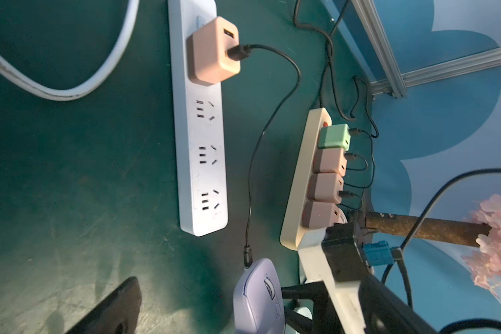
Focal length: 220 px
[request] Cropping in from just one edge, from which edge, bottom or top, would the white power strip located at <202, 182> survive longer than the beige power strip located at <318, 119>?
[reply] top
[request] Would a leftward sideways sweep of the gripper, in the camera's view, be the direction that could clip the beige power strip located at <318, 119>?
[reply] no
[request] Relative to the beige power strip located at <318, 119>, does the gripper go toward or away from it when sliding slightly right in the camera's view?
[reply] toward
[request] If this image were rotated 180 degrees, which side of the white power strip located at <202, 182> would the gripper be on, left or right?
[reply] left
[request] If the rule is 'grab the beige power strip located at <318, 119> unless it is closer to the camera than the white power strip located at <202, 182>', should the beige power strip located at <318, 119> be grabbed?
[reply] yes
